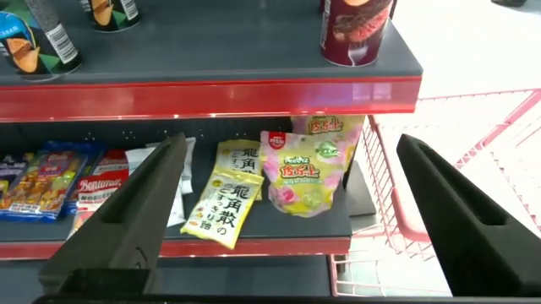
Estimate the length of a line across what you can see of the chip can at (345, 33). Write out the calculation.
True size ≈ 6.2 cm
Edges: (321, 33), (382, 33)
Size in the image = 382 - 321 = 61 px
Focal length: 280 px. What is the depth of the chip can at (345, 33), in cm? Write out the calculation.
Depth = focal length * true size / size in the image = 280 * 6.2 / 61 = 28.5 cm
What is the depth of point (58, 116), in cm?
31.5
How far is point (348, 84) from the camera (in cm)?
30.3
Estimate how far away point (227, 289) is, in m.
0.911
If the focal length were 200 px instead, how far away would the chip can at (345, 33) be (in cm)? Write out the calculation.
Depth = focal length * true size / size in the image = 200 * 6.2 / 61 = 20.3 cm
